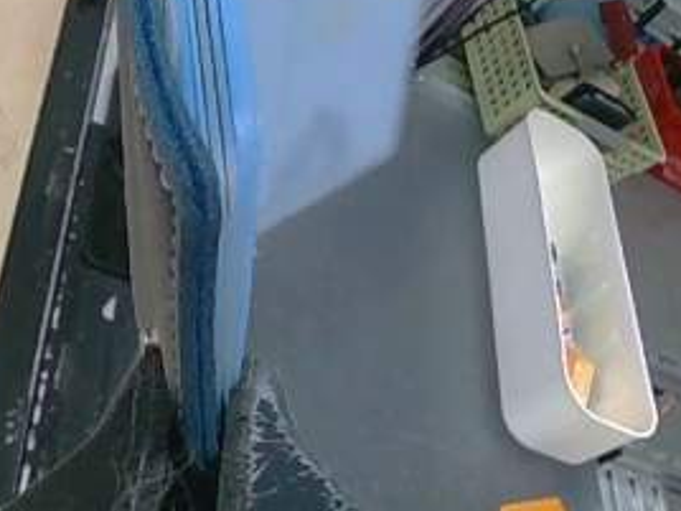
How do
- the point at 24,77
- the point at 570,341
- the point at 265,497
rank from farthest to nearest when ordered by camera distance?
the point at 570,341 → the point at 24,77 → the point at 265,497

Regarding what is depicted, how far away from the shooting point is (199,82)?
10.8 centimetres

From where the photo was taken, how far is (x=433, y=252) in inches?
35.62

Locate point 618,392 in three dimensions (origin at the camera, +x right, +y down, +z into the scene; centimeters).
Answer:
(23.6, 11.7, 87.0)

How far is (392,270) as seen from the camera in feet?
2.817

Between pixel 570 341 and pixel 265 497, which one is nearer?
pixel 265 497

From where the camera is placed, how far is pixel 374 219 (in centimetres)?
87.9

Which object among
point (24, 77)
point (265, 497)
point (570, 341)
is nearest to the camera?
point (265, 497)

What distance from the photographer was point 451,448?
0.789 meters

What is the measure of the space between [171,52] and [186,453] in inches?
1.70

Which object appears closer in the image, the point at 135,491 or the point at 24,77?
the point at 135,491

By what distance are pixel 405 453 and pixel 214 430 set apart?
0.658 metres

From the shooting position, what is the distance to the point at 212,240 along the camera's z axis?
11.0cm

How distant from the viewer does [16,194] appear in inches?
26.23

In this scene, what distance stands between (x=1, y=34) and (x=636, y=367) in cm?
59.1

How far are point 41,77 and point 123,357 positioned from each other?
0.233 metres

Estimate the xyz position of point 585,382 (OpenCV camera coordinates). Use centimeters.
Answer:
(21.2, 11.0, 88.2)

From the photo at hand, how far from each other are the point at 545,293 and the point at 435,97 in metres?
0.284

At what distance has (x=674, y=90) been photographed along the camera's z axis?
10.344ft

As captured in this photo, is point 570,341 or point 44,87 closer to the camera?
point 44,87

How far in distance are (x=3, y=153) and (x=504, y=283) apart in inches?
17.93

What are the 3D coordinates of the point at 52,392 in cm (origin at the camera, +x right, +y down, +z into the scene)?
(-18.0, 8.5, 60.8)

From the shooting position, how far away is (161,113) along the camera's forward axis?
0.108 meters
